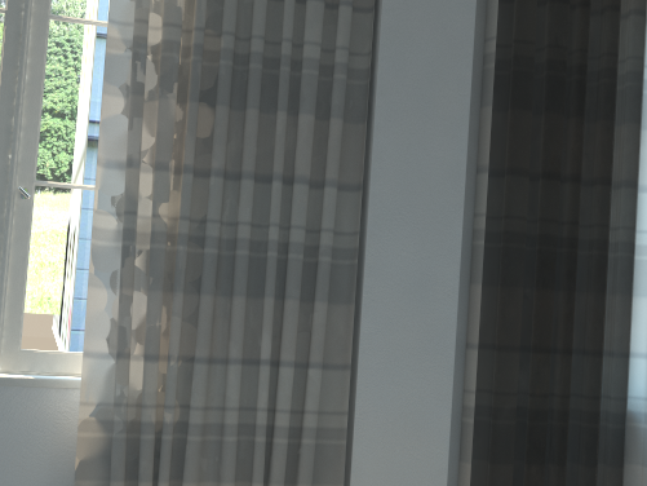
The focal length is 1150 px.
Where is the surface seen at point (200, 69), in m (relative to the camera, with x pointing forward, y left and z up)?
(4.12, 0.44, 0.62)

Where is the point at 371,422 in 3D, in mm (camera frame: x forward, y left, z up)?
(4192, -176, -653)

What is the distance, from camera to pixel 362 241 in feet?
14.0

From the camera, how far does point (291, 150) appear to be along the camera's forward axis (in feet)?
13.9

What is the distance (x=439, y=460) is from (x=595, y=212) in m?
1.14

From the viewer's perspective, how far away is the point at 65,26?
166 inches

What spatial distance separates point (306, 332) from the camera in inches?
166

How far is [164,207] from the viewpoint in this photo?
4.06 metres

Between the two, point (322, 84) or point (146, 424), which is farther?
point (322, 84)

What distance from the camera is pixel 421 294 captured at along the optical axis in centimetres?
426

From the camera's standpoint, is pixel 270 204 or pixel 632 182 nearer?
pixel 270 204

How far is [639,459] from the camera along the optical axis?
14.8ft

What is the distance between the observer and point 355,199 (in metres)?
4.27

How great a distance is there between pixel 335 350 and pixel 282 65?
1.06 meters

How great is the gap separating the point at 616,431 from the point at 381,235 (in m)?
1.21

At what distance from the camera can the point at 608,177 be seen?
4.44 m

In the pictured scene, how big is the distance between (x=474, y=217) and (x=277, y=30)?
1.03m

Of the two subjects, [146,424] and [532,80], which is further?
[532,80]

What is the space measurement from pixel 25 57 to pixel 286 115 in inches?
37.5

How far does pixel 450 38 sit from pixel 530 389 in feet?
4.50

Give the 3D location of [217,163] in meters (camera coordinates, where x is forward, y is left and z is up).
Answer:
(4.12, 0.38, 0.28)
